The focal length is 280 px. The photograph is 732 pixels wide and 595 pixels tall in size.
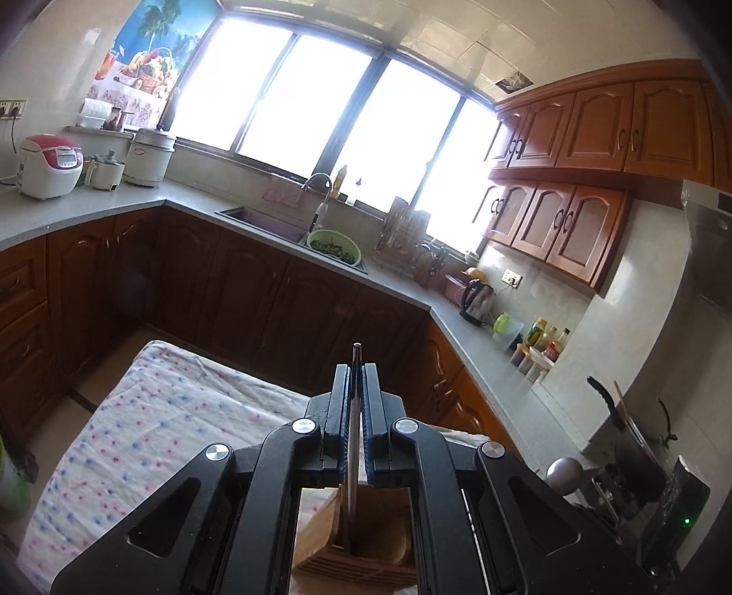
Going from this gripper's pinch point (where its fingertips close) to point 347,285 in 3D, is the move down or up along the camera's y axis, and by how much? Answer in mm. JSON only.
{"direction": "up", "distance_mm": 102}

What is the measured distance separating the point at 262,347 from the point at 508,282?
1535 mm

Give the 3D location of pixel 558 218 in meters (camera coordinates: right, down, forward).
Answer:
(0.937, -0.374, 0.993)

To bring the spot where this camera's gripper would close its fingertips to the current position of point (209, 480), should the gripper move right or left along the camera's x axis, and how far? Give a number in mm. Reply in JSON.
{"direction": "left", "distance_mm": 36}

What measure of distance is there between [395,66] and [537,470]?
2.364 metres

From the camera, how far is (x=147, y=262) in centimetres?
115.2

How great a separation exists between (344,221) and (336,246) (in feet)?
0.810

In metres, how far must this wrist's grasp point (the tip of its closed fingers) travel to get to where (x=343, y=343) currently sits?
1.293

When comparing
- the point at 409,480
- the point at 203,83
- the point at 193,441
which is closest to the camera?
the point at 409,480

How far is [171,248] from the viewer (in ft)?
3.859

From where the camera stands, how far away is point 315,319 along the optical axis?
1.355 meters

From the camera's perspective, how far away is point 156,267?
47.27 inches

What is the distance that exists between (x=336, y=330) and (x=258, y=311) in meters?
0.392

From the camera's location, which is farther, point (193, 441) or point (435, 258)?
point (435, 258)

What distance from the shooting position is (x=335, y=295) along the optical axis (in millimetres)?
1318

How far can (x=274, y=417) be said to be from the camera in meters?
0.422

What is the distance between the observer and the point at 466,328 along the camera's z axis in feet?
4.162

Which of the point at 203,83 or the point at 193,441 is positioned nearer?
the point at 193,441

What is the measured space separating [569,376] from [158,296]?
190.9cm

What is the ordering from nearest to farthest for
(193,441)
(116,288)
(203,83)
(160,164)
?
(193,441) → (116,288) → (160,164) → (203,83)

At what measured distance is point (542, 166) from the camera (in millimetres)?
1020

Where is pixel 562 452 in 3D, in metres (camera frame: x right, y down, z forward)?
(0.604, 0.438, 0.552)

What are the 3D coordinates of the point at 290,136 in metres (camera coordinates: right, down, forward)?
(-0.428, -1.142, 1.697)

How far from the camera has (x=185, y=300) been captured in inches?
50.52

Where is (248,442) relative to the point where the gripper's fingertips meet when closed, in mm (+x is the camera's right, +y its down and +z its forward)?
(-151, 173, 225)

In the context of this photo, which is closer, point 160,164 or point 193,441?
point 193,441

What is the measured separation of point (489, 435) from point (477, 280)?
0.922 metres
